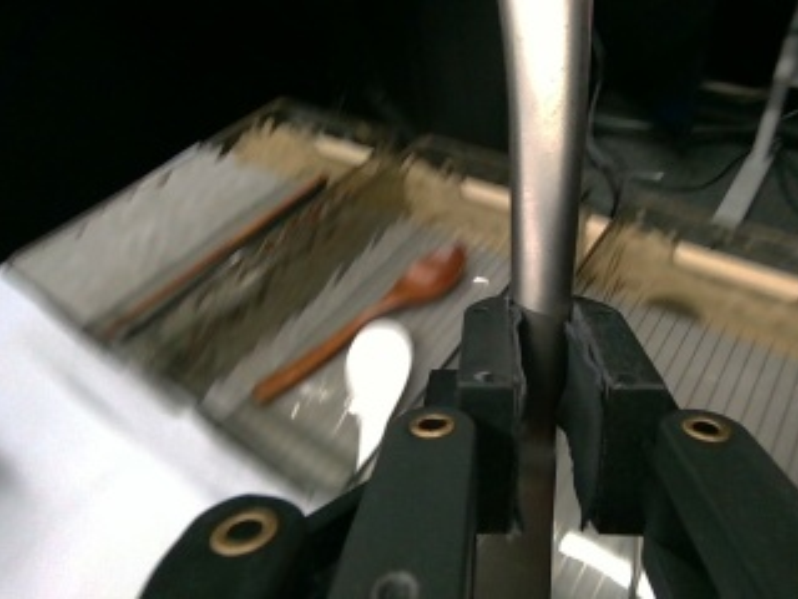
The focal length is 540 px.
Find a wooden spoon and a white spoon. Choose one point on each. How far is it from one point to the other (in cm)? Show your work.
Wooden spoon: at (430, 278), depth ≈ 40.5 cm
White spoon: at (382, 345), depth ≈ 36.1 cm
Gap across the image ≈ 5.4 cm
Depth gap = 40.5 - 36.1 = 4.4 cm
Total distance = √(gap across the image² + depth gap²) = √(5.4² + 4.4²) = 7.0 cm
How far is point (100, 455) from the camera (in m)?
0.353
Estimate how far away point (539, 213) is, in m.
0.088
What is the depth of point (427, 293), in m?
0.403
